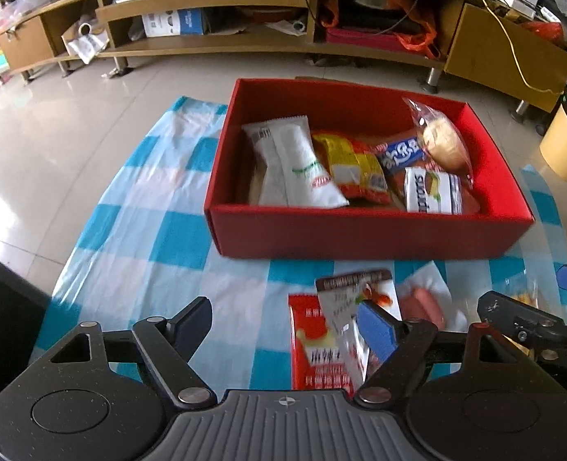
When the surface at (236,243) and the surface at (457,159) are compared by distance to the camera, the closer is the surface at (236,243).
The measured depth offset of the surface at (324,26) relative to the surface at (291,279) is 18.5 inches.
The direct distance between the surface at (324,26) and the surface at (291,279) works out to 30.8 inches.
